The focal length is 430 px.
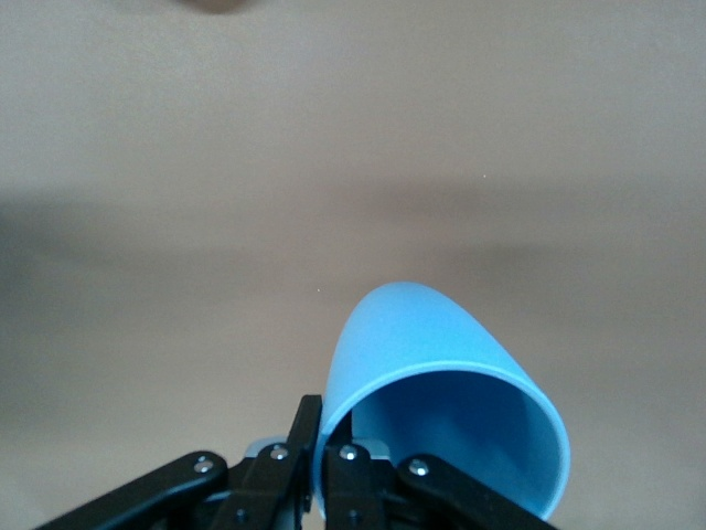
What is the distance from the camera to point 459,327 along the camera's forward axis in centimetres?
15.2

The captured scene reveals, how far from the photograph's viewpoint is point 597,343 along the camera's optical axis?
47.9 centimetres

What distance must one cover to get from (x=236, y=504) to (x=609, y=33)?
449mm

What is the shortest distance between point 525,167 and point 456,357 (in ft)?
1.105

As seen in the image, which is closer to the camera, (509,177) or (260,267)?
(509,177)

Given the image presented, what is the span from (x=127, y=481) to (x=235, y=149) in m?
0.449

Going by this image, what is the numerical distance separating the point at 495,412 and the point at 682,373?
462 millimetres

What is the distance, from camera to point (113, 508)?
0.092 metres

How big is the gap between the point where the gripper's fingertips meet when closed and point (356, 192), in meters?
0.283

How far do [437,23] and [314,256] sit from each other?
0.784 ft

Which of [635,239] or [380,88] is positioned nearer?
[380,88]

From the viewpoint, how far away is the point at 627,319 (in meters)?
0.468

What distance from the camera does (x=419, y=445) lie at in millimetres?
189

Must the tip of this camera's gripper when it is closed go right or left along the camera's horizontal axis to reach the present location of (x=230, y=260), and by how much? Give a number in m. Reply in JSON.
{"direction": "left", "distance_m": 0.118}

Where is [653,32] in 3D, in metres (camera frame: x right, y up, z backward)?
(0.259, 0.203, -0.368)

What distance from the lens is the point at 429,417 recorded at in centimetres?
20.4

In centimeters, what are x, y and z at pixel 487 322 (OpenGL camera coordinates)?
(14.3, -6.1, -46.6)

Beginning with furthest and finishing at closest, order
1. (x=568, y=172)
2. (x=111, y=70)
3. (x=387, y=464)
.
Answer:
(x=568, y=172), (x=111, y=70), (x=387, y=464)

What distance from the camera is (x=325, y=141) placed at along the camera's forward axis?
39.7 centimetres

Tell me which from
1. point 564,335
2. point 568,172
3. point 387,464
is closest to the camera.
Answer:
point 387,464

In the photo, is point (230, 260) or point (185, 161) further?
point (230, 260)

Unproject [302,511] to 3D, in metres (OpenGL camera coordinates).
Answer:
(-0.016, -0.073, -0.126)

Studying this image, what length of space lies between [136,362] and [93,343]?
0.163ft

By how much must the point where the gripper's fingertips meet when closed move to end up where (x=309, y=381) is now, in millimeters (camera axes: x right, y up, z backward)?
(-42, -72, -327)

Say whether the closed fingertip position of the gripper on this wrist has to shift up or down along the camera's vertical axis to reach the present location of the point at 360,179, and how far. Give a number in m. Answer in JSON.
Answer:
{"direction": "up", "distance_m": 0.143}

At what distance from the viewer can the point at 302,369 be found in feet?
1.591

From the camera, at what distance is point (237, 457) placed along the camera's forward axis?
1.738ft
